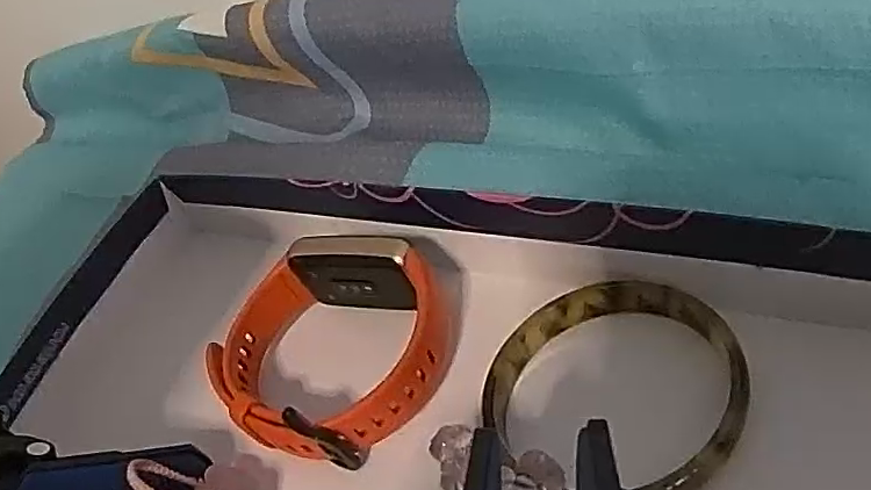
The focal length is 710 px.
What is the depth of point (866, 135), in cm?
19.9
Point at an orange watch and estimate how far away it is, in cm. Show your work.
Location: (323, 269)
Edge pixels: (259, 441), (419, 252)
Apparent size = sqrt((419 - 259)^2 + (441 - 252)^2) = 248 px
Physical size: about 6.5 cm
Depth = focal length * physical size / apparent size = 710 * 6.5 / 248 = 18.6 cm
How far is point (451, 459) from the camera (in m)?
0.16
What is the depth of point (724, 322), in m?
0.16
